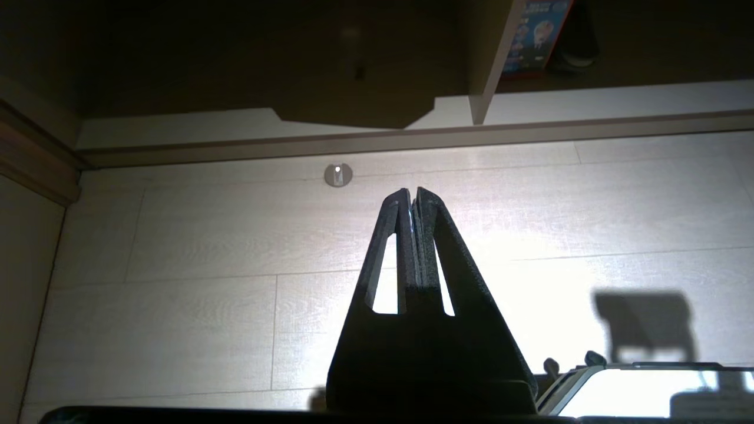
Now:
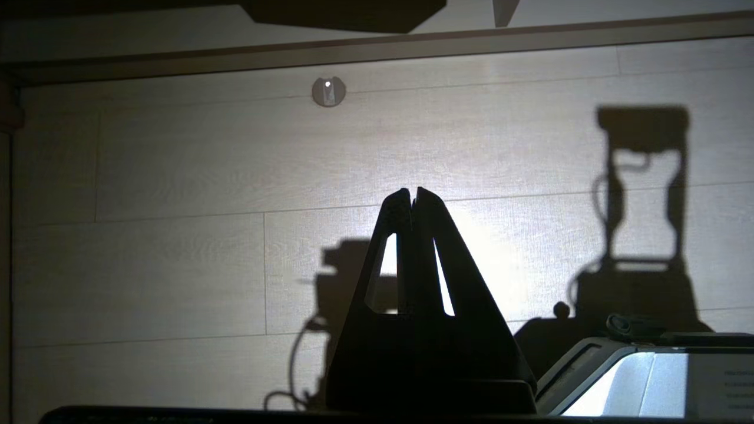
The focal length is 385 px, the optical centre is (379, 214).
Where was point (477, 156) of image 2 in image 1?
[465, 227]
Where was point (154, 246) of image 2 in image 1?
[174, 305]
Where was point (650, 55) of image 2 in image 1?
[602, 147]
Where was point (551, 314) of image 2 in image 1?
[542, 370]
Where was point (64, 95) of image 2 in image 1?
[117, 175]
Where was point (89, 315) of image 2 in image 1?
[104, 371]
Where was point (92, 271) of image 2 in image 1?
[114, 328]
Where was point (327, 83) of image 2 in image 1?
[337, 169]
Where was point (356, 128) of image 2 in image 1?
[360, 204]
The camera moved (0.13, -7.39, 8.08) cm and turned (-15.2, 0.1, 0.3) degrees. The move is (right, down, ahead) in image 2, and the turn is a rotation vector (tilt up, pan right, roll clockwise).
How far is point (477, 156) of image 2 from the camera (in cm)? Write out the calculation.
Same point in image 1: (465, 227)
Lens distortion: small
Without the rotation = (465, 227) rotated by (15.2, -0.1, -0.3) degrees = (466, 123)
Parallax in y = 123 − 156 = -33 px
Pixels from centre = 123 − 214 = -91 px
Depth = (focal length × move down − pixels from centre × move ahead) / parallax = (385 × (-7.39) − (-91) × 8.08) / (-33) = (-2845.15 − (-735.28)) / (-33) = -2109.87 / (-33) = 63.9 cm
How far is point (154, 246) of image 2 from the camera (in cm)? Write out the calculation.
Same point in image 1: (174, 305)
Lens distortion: small
Without the rotation = (174, 305) rotated by (15.2, -0.1, -0.3) degrees = (179, 202)
Parallax in y = 202 − 246 = -44 px
Pixels from centre = 202 − 214 = -12 px
Depth = (focal length × move down − pixels from centre × move ahead) / parallax = (385 × (-7.39) − (-12) × 8.08) / (-44) = (-2845.15 − (-96.96)) / (-44) = -2748.19 / (-44) = 62.5 cm
